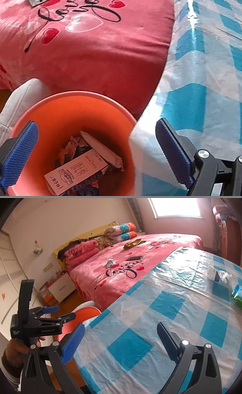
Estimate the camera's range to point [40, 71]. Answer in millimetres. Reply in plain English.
378 millimeters from the camera.
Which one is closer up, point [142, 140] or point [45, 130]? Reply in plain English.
Point [142, 140] is nearer.
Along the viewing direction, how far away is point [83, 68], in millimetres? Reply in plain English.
Around 344 millimeters.
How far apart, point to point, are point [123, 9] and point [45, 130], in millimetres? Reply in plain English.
Best guess: 394 millimeters.
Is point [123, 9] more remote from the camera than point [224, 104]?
Yes
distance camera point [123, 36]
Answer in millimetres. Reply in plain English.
Roughly 345 millimeters from the viewpoint.
